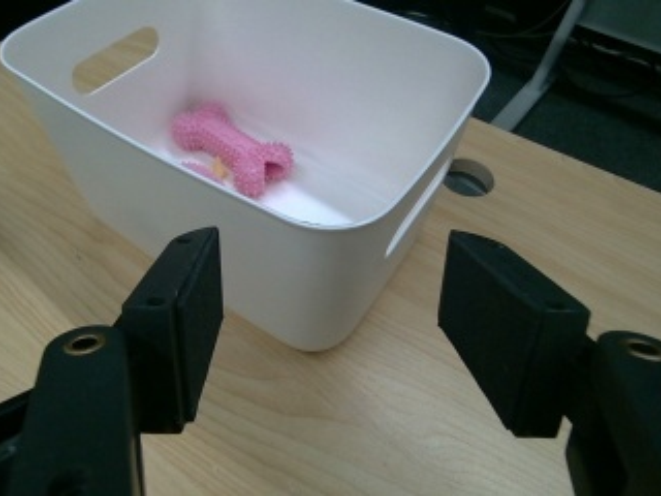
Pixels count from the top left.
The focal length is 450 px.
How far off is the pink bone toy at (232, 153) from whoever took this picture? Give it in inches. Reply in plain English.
The depth is 14.7 in.
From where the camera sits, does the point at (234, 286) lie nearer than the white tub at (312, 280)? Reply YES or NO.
NO.
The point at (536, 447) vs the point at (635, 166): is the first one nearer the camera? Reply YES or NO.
YES.
